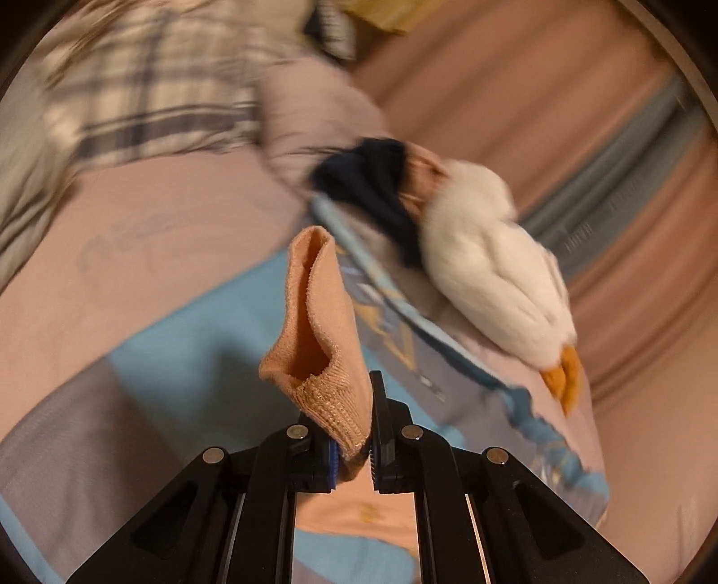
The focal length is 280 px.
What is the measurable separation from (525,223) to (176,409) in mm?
1266

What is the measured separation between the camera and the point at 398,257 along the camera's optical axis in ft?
1.57

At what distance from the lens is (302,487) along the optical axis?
2.57 inches

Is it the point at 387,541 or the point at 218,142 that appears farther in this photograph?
the point at 218,142

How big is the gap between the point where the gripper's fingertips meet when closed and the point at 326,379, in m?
0.05

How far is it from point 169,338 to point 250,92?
21.22 inches

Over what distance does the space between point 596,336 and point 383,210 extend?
133.7cm

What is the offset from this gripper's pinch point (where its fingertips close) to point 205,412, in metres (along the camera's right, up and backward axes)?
(-0.120, -0.047, -0.053)

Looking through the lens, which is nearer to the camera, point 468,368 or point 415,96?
point 468,368

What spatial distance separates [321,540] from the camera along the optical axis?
170 mm

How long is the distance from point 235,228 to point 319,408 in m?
0.33

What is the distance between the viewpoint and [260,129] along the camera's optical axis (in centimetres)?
46.1

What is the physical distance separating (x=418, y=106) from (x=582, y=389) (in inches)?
55.50

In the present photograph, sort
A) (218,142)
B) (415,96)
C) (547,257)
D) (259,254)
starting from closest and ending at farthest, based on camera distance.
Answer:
(259,254), (218,142), (547,257), (415,96)

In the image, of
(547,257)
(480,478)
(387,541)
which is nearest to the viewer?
(480,478)

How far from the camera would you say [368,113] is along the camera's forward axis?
0.63m

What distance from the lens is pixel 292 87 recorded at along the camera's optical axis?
1.357 feet

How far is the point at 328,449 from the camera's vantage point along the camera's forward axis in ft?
0.25

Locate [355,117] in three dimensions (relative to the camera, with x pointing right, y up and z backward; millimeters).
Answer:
(-7, 463, -556)

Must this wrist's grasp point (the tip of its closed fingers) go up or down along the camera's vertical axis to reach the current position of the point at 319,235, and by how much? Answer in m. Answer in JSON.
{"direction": "up", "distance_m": 0.062}

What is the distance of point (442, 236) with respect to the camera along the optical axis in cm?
38.4

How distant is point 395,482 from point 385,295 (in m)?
0.40

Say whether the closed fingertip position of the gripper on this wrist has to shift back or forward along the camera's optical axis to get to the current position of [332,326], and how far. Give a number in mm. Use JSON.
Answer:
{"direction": "back", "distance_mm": 40}

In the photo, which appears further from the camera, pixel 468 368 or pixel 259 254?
pixel 468 368

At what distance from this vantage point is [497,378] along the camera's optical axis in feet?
1.45

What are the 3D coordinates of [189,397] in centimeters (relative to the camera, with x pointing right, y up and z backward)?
(-13.3, -7.0, -18.1)

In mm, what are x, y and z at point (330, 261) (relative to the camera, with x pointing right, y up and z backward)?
(-10, 17, -99)
